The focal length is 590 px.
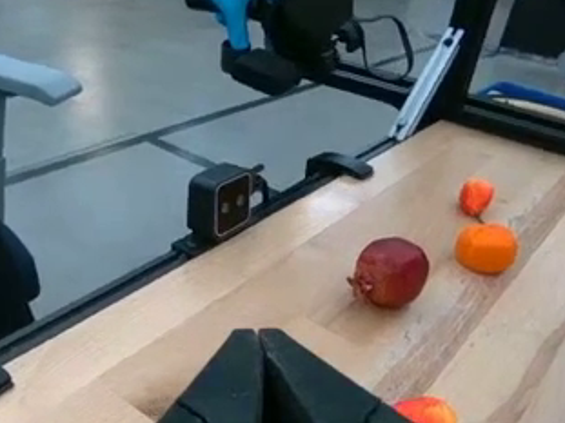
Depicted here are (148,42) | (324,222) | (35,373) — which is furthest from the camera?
(148,42)

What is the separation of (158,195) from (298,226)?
70.17 inches

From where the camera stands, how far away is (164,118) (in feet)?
9.53

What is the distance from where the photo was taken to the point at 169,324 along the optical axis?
36.1 centimetres

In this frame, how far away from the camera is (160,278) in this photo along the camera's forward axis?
40.1cm

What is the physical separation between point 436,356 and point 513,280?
12.3 centimetres

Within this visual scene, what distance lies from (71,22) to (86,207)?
2.83 metres

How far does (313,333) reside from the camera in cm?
37.3

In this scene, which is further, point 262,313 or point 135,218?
point 135,218

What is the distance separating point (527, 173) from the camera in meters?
0.65

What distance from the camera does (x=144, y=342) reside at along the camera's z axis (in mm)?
342

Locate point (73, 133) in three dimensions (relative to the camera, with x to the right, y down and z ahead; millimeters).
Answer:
(-953, -357, 2619)

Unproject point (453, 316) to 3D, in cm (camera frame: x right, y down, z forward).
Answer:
(11.2, 7.1, 41.0)

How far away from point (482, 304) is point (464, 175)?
0.736 ft

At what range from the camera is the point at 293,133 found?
9.588ft

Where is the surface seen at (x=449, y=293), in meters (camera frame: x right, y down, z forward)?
(0.116, 0.059, 0.435)

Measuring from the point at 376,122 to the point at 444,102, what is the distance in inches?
97.09

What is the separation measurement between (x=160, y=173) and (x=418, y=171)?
1859mm

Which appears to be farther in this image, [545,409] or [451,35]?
[451,35]

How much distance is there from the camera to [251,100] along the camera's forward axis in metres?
3.28

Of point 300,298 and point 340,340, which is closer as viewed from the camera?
point 340,340

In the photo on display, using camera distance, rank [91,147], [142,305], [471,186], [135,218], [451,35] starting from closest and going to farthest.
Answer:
[142,305]
[471,186]
[451,35]
[135,218]
[91,147]

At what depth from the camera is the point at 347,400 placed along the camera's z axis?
0.08 metres
